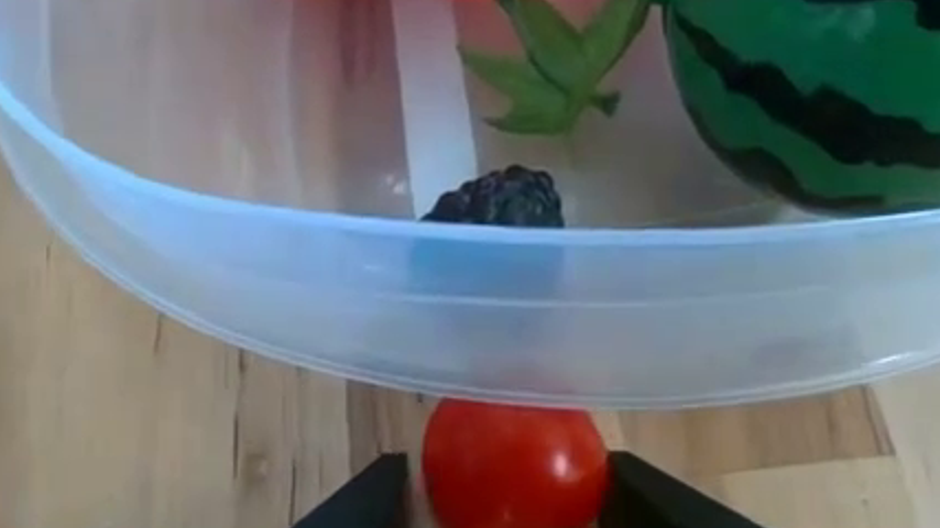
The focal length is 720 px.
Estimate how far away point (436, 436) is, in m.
0.105
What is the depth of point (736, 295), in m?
0.073
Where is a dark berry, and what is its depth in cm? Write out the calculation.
Position in the image: (498, 196)
Edges: (445, 192), (559, 198)
Apparent span = √((559 − 445)² + (198 − 192)²) = 114 px
Real span ≈ 1.6 cm
Depth = focal length × real span ÷ apparent span = 720 × 1.6 ÷ 114 = 10.1 cm
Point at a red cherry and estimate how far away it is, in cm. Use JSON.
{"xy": [514, 476], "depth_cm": 9.9}
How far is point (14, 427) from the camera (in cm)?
11.5
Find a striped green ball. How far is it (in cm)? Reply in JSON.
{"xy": [910, 62], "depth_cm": 8.1}
